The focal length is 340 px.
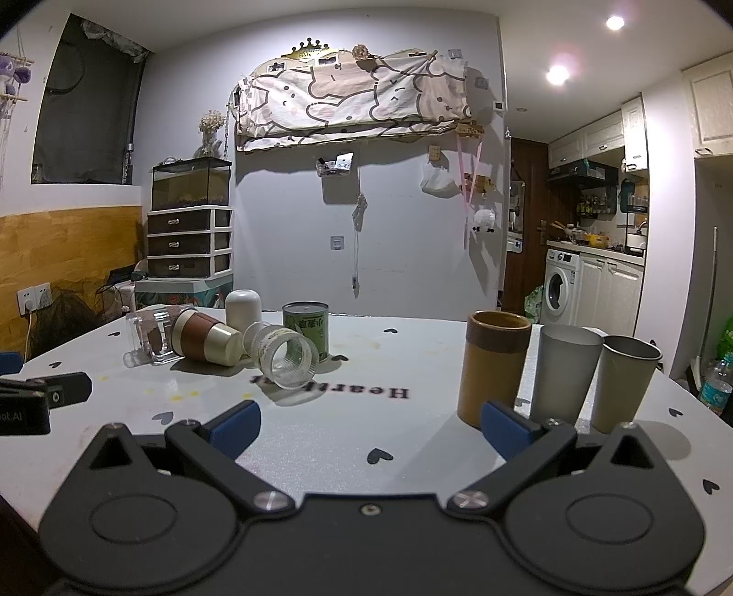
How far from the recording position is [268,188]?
1250 millimetres

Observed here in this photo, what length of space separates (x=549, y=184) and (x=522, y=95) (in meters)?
1.343

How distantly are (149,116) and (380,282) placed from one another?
141.4cm

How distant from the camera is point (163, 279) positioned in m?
1.108

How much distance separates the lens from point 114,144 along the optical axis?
3.610 ft

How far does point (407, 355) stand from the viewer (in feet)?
1.785

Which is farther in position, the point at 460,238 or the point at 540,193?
the point at 540,193

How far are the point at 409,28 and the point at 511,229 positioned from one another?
2.448 metres

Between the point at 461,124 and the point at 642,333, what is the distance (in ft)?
4.937

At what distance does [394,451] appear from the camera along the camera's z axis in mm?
307

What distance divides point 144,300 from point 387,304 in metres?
0.968

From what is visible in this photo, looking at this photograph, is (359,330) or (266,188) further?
(266,188)

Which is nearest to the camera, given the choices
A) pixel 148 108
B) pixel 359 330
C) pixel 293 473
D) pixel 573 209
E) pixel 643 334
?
pixel 293 473

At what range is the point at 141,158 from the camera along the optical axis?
1233mm

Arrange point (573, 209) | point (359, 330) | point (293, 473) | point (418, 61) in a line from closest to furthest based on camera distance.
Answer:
point (293, 473) < point (359, 330) < point (418, 61) < point (573, 209)

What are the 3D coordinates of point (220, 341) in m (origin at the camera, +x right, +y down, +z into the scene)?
(-0.214, 0.033, 0.442)

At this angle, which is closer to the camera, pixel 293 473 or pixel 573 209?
pixel 293 473

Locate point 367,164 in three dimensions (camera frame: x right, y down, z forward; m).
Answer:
(-0.023, -0.577, 1.194)

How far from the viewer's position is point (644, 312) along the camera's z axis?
1.478 meters

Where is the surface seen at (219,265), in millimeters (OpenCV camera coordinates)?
(-600, -206, 1222)

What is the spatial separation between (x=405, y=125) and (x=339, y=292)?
69.4 centimetres

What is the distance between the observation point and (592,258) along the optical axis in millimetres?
2115

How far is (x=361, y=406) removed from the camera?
15.19 inches
